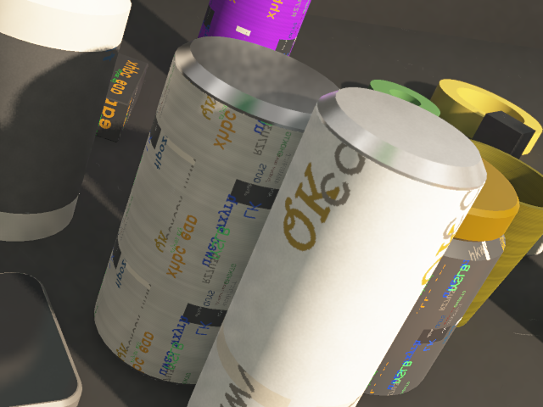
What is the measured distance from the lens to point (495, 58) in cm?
111.2

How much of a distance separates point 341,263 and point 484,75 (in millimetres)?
839

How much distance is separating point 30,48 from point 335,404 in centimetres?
17.2

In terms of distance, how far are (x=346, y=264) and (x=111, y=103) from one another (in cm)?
26.0

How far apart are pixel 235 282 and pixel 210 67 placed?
0.075 m

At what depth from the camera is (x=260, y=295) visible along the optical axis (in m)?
0.218

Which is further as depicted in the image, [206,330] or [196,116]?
[206,330]

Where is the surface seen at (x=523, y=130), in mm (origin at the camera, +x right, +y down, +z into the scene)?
(228, -66, 652)

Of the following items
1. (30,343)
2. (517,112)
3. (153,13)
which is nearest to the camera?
(30,343)

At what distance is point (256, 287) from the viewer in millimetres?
220

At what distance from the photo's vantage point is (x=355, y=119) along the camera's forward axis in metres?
0.193

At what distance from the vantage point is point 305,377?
21.8cm

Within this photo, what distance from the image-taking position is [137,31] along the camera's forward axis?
24.26 inches

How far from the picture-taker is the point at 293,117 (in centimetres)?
22.7

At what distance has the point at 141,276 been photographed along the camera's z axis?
0.851 feet

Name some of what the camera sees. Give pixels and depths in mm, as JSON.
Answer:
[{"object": "can", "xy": [201, 201], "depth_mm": 239}]

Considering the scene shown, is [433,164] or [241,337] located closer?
[433,164]

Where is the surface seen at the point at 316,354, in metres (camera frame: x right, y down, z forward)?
(0.013, 0.045, 0.214)
